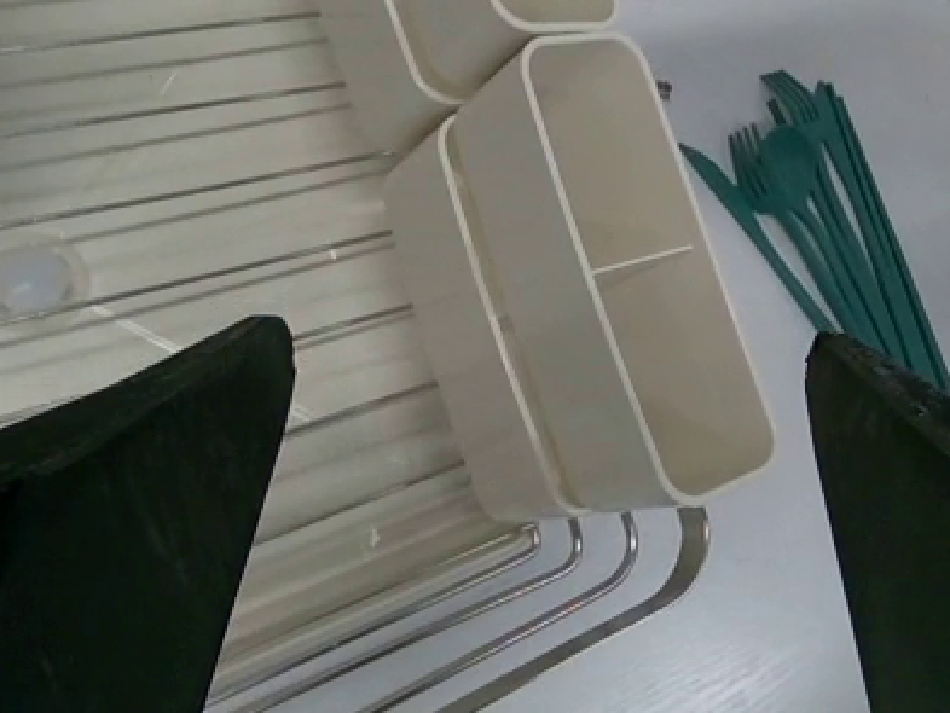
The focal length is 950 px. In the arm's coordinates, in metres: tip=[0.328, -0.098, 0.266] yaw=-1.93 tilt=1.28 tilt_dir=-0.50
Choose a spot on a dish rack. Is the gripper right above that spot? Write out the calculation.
Dish rack: pixel (155, 175)
Spot straight below the gripper: (279, 487)
Error right in the image ≈ -0.061 m
Error up in the image ≈ 0.109 m
Image right, in the arm's axes = (cos(yaw), sin(yaw)) = (cos(-1.93), sin(-1.93)) = (-0.352, -0.936)
Image up, in the arm's axes = (-sin(yaw), cos(yaw)) = (0.936, -0.352)
Move = error right * image right + error up * image up = -0.061 * (-0.352, -0.936) + 0.109 * (0.936, -0.352) = (0.123, 0.019) m
New position = tip + move = (0.328, -0.098) + (0.123, 0.019) = (0.451, -0.079) m
Distance to move = sqrt(0.123^2 + 0.019^2) = 0.124 m
Lined up (within 0.02 m)? 0.124 >= 0.02, so no
